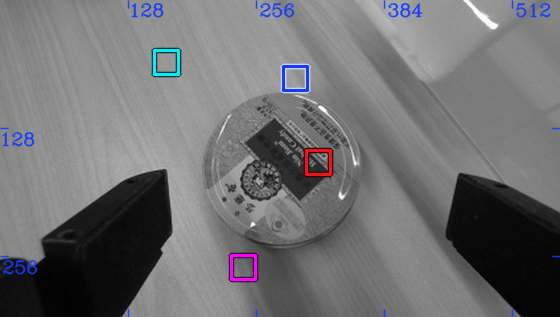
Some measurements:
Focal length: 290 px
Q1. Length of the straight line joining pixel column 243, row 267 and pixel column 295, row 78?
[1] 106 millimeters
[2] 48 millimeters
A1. 1

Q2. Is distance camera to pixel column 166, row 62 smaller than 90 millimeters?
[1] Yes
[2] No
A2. 2

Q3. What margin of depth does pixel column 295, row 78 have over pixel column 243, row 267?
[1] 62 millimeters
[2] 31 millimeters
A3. 2

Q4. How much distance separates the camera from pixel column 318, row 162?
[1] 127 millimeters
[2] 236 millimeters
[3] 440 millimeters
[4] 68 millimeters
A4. 1

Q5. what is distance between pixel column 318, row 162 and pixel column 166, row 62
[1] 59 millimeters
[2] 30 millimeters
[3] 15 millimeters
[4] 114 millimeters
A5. 4

